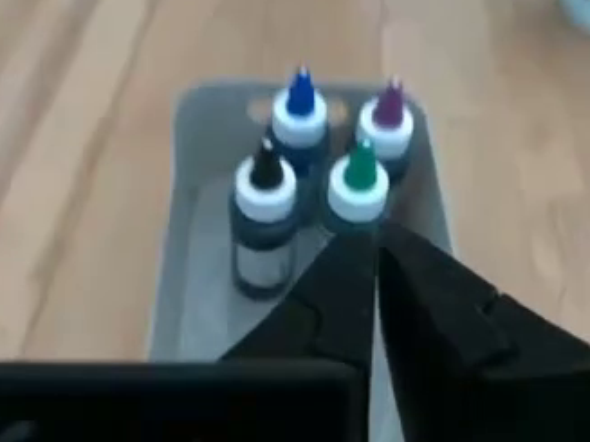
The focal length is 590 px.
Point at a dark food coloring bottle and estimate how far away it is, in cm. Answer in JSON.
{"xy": [264, 199], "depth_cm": 25.7}
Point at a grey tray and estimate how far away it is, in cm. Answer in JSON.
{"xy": [202, 316], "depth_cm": 32.0}
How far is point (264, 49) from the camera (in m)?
0.463
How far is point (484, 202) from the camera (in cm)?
38.6
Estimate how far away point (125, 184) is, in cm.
37.2
